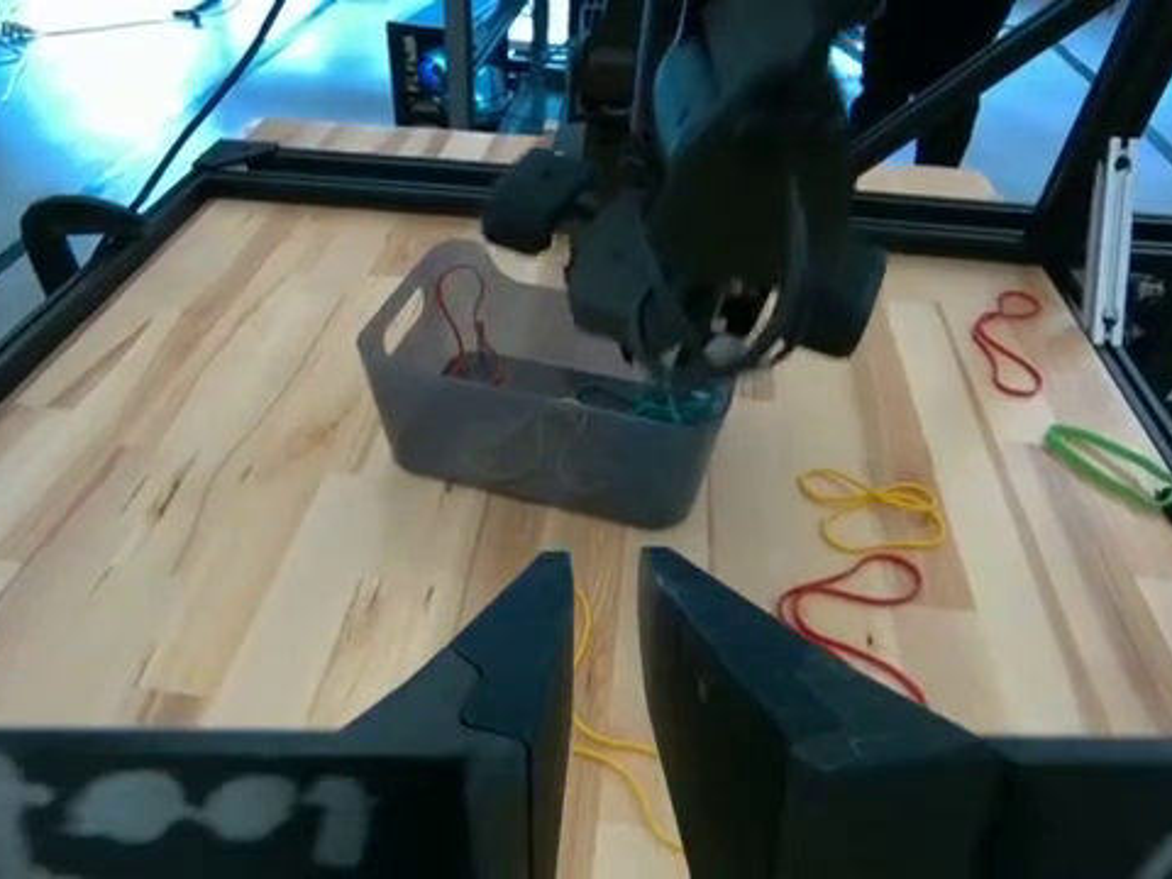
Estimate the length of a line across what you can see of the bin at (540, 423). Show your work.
True size ~ 20.1 cm
Opposite edges: (372, 320), (698, 493)
Size in pixels = sqrt((698 - 372)**2 + (493 - 320)**2) = 369 px
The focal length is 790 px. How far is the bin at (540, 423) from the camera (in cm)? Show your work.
Distance from the camera = focal length * true size / size in pixels = 790 * 20.1 / 369 = 43.0 cm
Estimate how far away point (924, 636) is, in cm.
38.2
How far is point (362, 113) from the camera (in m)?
3.201
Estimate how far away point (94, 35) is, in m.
3.938
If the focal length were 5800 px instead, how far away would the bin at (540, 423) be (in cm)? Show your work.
Distance from the camera = focal length * true size / size in pixels = 5800 * 20.1 / 369 = 315.9 cm
